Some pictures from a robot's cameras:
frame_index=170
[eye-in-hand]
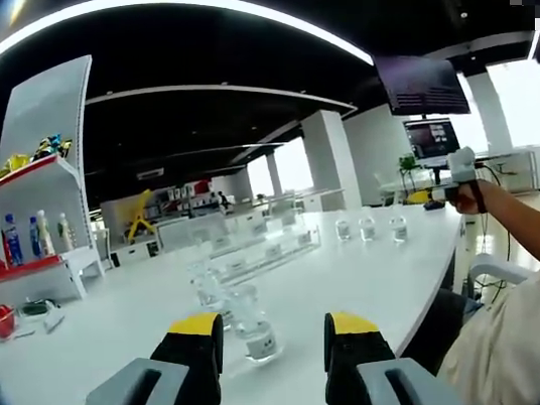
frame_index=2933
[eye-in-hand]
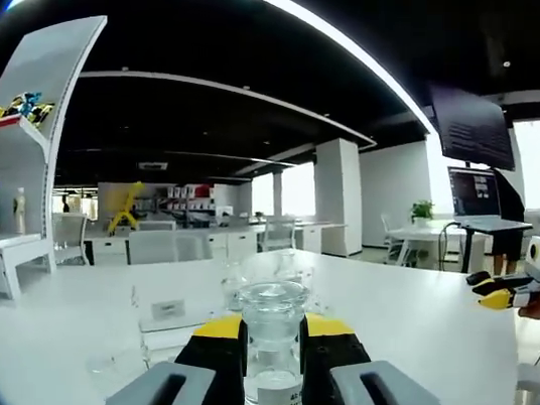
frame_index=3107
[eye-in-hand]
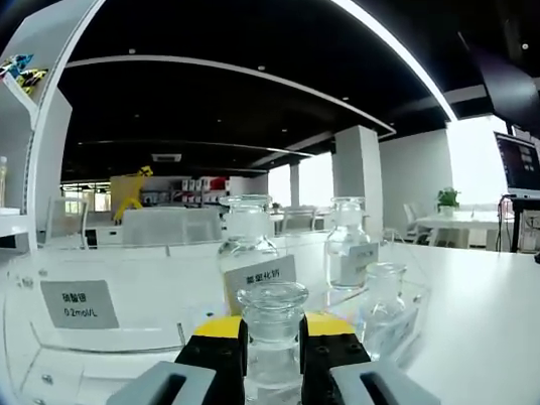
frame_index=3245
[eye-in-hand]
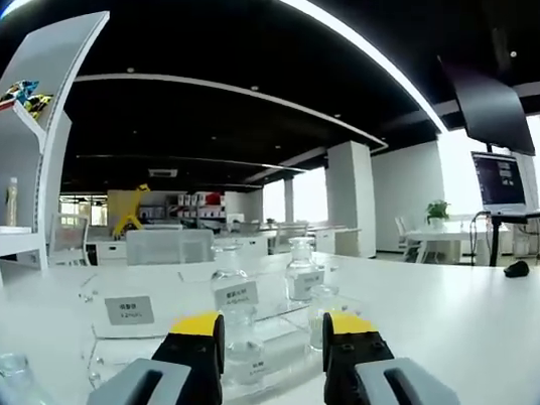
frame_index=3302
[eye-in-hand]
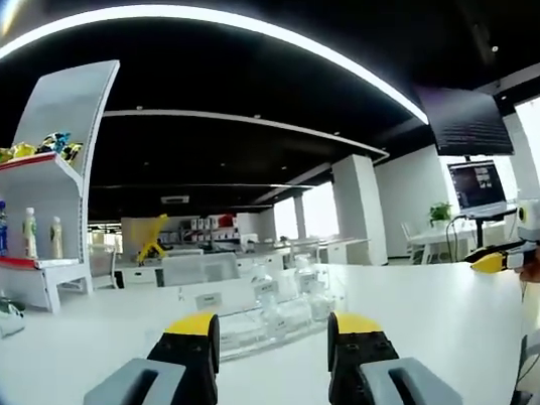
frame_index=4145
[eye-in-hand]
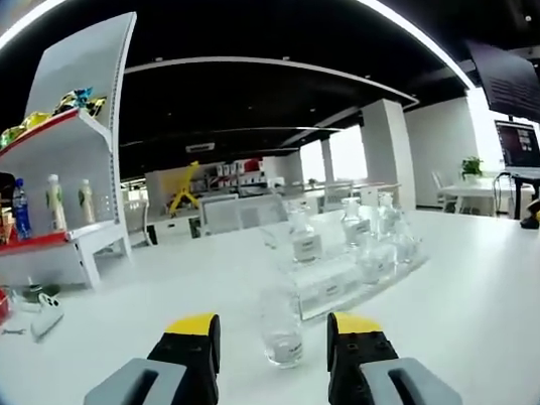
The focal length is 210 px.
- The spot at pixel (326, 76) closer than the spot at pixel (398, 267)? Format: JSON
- {"result": false}
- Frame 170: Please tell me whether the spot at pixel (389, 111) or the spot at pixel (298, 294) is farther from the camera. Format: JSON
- {"result": "spot at pixel (389, 111)"}
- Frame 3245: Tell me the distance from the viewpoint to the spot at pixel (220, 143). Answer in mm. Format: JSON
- {"result_mm": 4386}
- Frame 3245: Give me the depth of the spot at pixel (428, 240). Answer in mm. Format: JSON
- {"result_mm": 1609}
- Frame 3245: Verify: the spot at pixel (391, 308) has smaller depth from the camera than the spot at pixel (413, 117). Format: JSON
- {"result": true}
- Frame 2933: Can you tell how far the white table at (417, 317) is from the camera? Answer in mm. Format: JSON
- {"result_mm": 327}
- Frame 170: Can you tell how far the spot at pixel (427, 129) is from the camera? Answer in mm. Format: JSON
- {"result_mm": 849}
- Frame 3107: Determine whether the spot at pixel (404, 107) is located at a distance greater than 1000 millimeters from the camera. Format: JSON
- {"result": true}
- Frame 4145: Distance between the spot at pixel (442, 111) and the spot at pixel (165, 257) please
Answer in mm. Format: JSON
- {"result_mm": 5521}
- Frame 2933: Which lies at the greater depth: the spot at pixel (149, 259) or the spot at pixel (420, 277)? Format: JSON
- {"result": "spot at pixel (149, 259)"}
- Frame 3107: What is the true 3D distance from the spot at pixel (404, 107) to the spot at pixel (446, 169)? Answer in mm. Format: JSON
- {"result_mm": 1620}
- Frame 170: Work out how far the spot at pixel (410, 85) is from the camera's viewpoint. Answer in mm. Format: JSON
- {"result_mm": 775}
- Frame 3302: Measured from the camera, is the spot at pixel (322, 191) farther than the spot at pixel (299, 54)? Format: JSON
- {"result": true}
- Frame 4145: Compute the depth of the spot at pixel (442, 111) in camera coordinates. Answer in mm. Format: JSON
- {"result_mm": 3298}
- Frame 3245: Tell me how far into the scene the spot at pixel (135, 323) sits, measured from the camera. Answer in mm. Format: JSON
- {"result_mm": 152}
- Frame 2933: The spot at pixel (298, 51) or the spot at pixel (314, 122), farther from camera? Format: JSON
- {"result": "spot at pixel (314, 122)"}
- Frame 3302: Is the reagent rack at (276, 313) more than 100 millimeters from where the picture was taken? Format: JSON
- {"result": true}
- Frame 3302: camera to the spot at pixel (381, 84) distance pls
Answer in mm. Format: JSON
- {"result_mm": 2028}
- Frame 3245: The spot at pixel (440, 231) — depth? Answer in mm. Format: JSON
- {"result_mm": 1633}
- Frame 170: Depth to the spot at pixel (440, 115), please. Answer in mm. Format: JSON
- {"result_mm": 827}
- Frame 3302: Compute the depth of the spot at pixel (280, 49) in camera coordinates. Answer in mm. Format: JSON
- {"result_mm": 1968}
